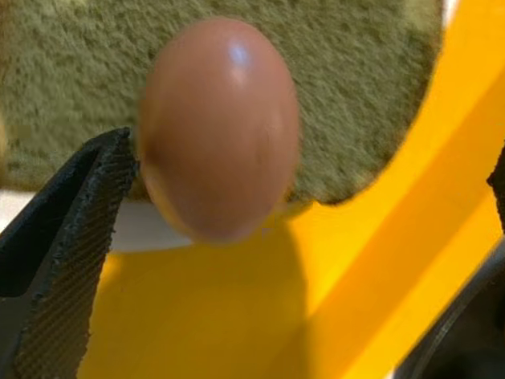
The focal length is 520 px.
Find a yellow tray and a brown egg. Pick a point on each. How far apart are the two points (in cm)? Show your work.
Yellow tray: pixel (252, 332), depth ≈ 23.6 cm
Brown egg: pixel (217, 129), depth ≈ 11.9 cm
Gap in the image plane ≈ 7.9 cm
Depth gap = 23.6 − 11.9 = 11.7 cm
Total distance = √(gap in the image plane² + depth gap²) = √(7.9² + 11.7²) = 14.1 cm
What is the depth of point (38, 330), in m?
0.07
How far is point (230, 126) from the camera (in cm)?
11.9
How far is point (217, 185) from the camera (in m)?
0.12
